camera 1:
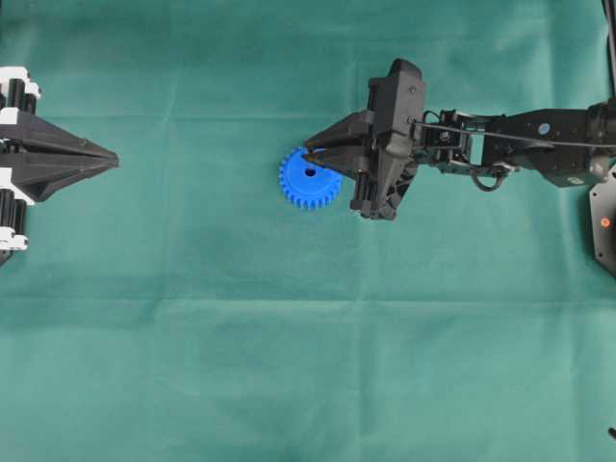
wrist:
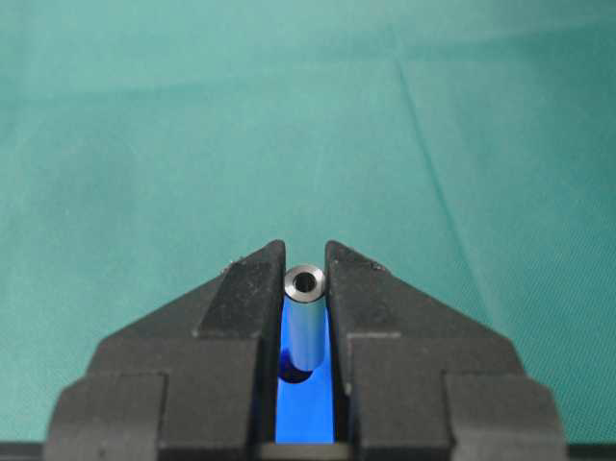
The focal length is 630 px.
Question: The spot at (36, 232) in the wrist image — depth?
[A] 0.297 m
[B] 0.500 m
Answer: A

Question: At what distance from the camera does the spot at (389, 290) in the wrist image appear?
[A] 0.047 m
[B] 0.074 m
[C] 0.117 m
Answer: C

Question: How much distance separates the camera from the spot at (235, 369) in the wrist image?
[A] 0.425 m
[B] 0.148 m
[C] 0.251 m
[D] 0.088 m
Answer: D

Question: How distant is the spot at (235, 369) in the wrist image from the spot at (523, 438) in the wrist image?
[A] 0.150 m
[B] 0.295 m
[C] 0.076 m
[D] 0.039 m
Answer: D

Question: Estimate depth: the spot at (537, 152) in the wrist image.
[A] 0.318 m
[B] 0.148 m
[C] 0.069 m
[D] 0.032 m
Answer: A

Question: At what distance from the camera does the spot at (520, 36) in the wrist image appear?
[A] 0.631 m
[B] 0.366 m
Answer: B

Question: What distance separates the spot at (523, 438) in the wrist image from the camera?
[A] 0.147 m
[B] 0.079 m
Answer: B

